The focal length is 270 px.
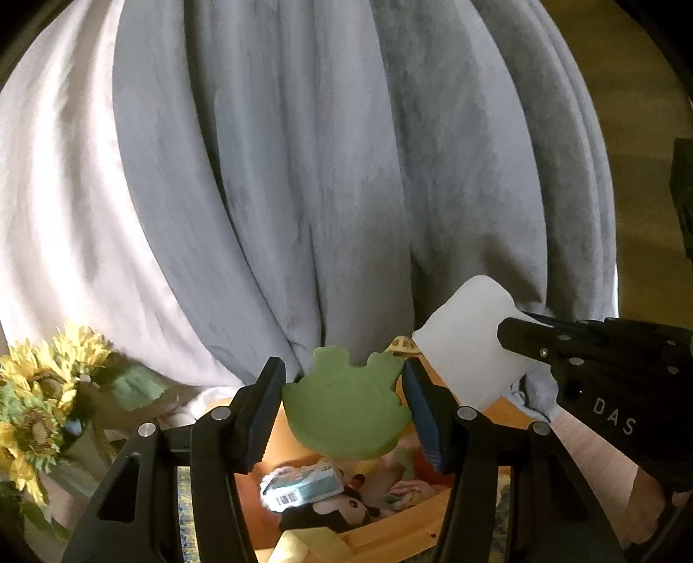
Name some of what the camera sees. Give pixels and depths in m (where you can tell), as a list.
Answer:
- orange bin (390,529)
- white sponge (464,351): 0.147 m
- black plush toy (328,513): 0.170 m
- wooden floor (640,216)
- flat green frog-shaped sponge (346,411): 0.096 m
- barcoded packet (303,487): 0.189 m

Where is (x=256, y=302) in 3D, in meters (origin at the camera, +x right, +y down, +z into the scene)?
(-0.100, 0.010, 0.294)

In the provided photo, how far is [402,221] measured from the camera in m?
0.288

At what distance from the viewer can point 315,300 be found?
331 millimetres

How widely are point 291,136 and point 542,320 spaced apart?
0.300 metres

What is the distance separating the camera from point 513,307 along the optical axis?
0.143 m

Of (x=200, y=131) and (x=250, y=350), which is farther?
(x=250, y=350)

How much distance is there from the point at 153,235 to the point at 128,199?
10.5 cm

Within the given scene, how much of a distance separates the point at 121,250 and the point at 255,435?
0.359m

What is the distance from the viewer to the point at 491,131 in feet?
0.753

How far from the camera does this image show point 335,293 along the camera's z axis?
0.309 m

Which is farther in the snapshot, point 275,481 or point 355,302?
point 355,302

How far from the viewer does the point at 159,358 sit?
310mm

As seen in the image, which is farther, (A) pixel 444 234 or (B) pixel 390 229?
(A) pixel 444 234

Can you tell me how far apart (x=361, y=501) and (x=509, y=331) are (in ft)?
0.738

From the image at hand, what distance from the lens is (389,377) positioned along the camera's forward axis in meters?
0.102

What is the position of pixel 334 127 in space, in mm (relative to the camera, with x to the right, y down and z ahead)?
(-9, -171, 237)

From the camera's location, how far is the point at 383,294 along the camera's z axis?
0.319 metres
